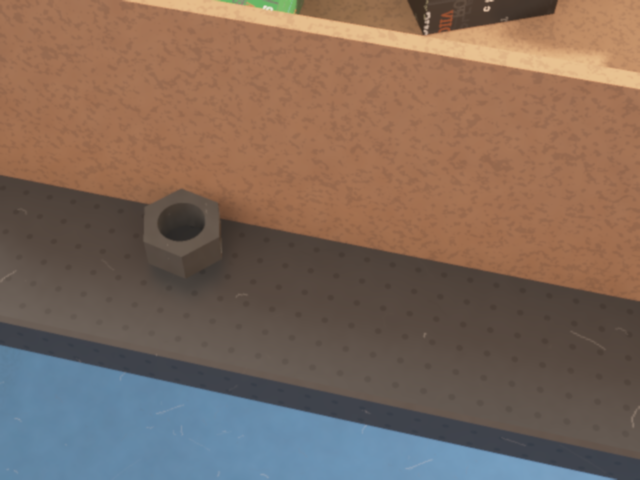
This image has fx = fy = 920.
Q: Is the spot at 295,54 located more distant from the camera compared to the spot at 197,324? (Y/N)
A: N
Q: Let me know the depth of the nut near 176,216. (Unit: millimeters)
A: roughly 410 mm
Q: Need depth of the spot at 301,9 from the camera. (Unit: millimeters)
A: roughly 499 mm
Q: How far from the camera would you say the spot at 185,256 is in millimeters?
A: roughly 388 mm
